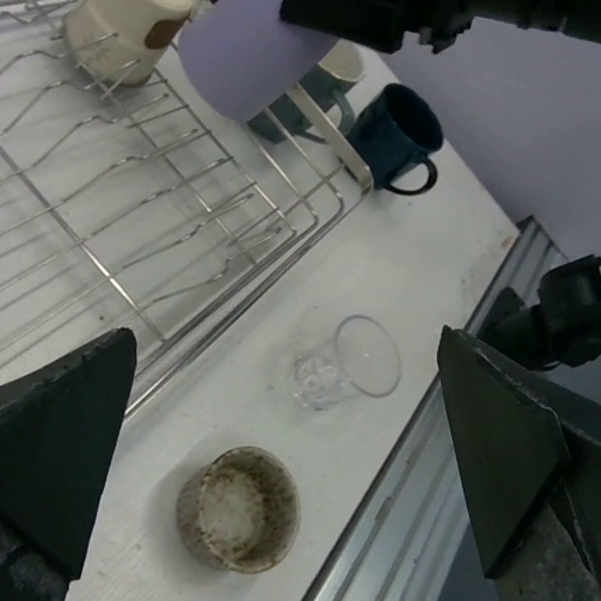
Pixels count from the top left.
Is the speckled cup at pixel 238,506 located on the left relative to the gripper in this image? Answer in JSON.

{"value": true}

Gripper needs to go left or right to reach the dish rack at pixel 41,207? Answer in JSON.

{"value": "left"}

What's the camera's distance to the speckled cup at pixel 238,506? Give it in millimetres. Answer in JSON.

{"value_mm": 366}

